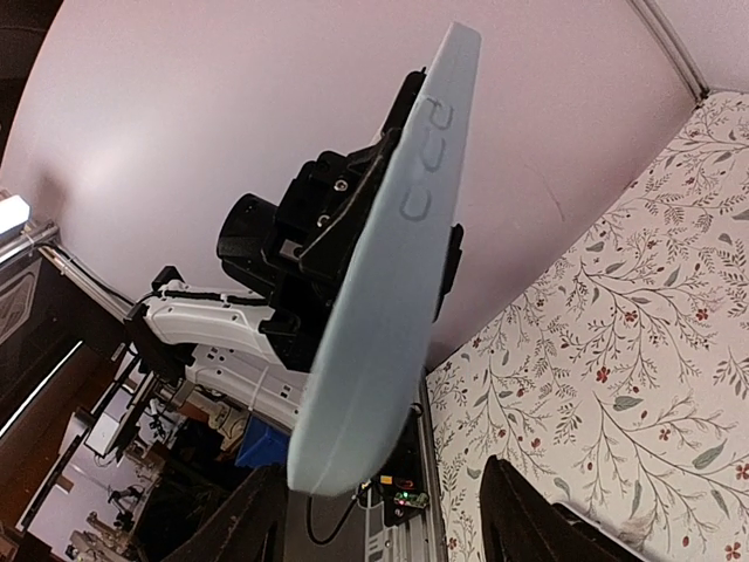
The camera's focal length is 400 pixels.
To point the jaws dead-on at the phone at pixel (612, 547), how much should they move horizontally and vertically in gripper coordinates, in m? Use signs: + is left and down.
-0.189, 0.206
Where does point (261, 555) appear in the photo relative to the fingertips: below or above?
below
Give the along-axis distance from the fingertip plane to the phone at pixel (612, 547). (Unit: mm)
56
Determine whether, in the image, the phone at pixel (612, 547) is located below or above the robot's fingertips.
below
